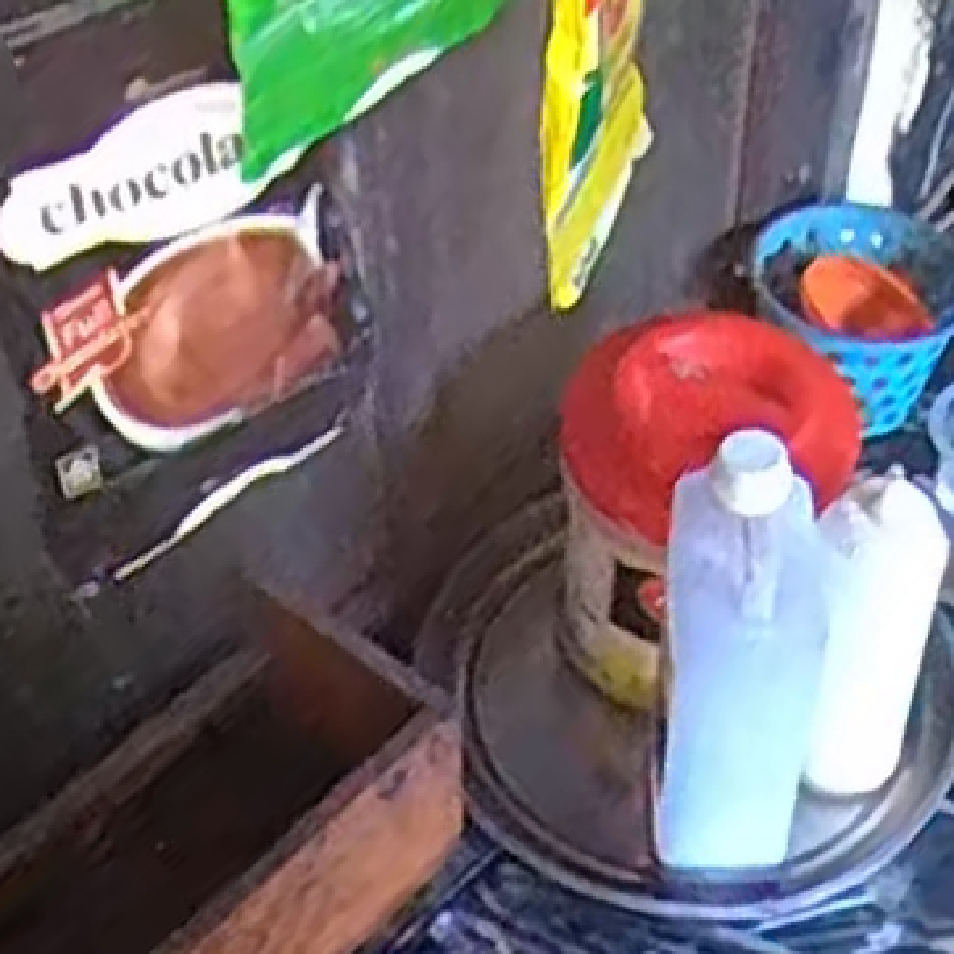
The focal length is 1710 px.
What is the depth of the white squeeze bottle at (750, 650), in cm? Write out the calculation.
Opposite edges: (756, 429), (731, 869)
True span ≈ 19.8 cm
Apparent span = √((756 - 731)² + (869 - 429)²) = 441 px
Distance from the camera = focal length · true span / apparent span = 1710 · 19.8 / 441 = 76.8 cm
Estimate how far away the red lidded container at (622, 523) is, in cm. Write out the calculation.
Opposite edges: (650, 317), (650, 708)
True span ≈ 19.7 cm
Apparent span = 708 - 317 = 391 px
Distance from the camera = focal length · true span / apparent span = 1710 · 19.7 / 391 = 86.2 cm
